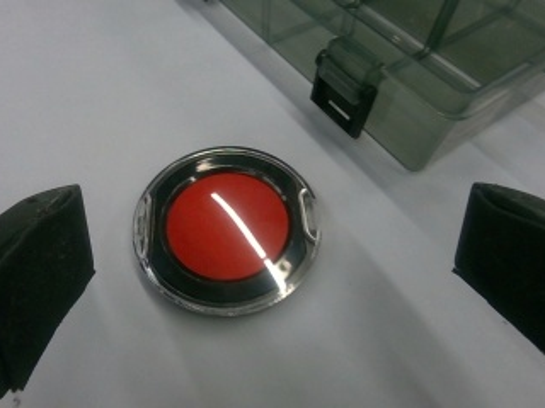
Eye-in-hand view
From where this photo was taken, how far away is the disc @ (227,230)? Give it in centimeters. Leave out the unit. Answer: 12.2
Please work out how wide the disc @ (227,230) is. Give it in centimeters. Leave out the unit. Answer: 6.2
